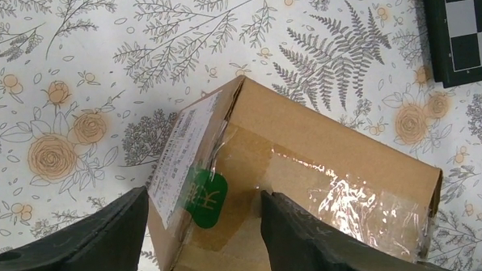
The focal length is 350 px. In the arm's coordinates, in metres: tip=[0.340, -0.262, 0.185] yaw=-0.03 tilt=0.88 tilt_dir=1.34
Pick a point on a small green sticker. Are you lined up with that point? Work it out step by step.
Small green sticker: at (205, 191)
Where the gripper would land, going straight down: (202, 200)
Error right in the image ≈ 0.001 m
Error up in the image ≈ 0.004 m
Image right, in the arm's axes = (cos(yaw), sin(yaw)) = (cos(-0.03), sin(-0.03)) = (1.000, -0.030)
Image up, in the arm's axes = (-sin(yaw), cos(yaw)) = (0.030, 1.000)
Move = error right × image right + error up × image up = 0.001 × (1.000, -0.030) + 0.004 × (0.030, 1.000) = (0.001, 0.004) m
Target = tip + move = (0.340, -0.262) + (0.001, 0.004) = (0.341, -0.258) m
Distance to move = √(0.001² + 0.004²) = 0.004 m
Lined up (within 0.02 m)? 0.004 < 0.02, so yes
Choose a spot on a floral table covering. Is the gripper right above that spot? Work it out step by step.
Floral table covering: at (38, 60)
Where the gripper would land, going straight down: (202, 200)
Error right in the image ≈ -0.103 m
Error up in the image ≈ 0.097 m
Image right, in the arm's axes = (cos(yaw), sin(yaw)) = (cos(-0.03), sin(-0.03)) = (1.000, -0.030)
Image up, in the arm's axes = (-sin(yaw), cos(yaw)) = (0.030, 1.000)
Move = error right × image right + error up × image up = -0.103 × (1.000, -0.030) + 0.097 × (0.030, 1.000) = (-0.100, 0.100) m
Target = tip + move = (0.340, -0.262) + (-0.100, 0.100) = (0.240, -0.162) m
Distance to move = √((-0.100)² + 0.100²) = 0.141 m
Lined up (within 0.02 m)? 0.141 ≥ 0.02, so no
